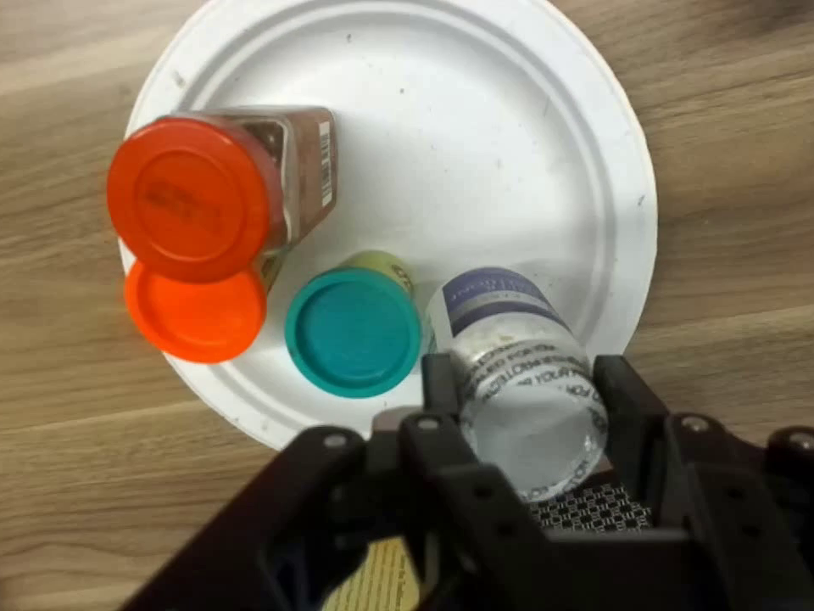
Find the true width of the teal-lidded tub. I need it in centimeters. Digits only.
=> 4.9
